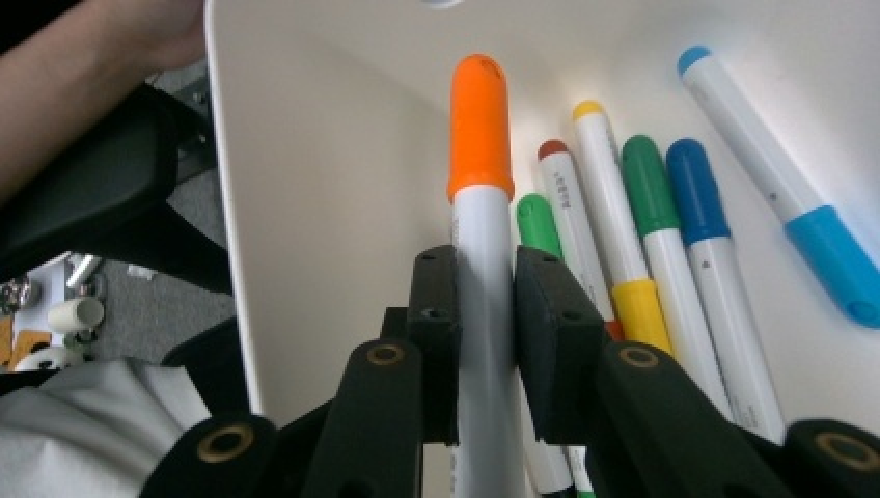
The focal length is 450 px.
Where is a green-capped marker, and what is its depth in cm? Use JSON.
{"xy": [538, 235], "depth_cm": 20.1}
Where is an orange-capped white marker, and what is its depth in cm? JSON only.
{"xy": [486, 469], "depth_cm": 8.3}
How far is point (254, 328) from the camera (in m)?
0.090
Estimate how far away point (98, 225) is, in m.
0.293
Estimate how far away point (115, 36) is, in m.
0.257
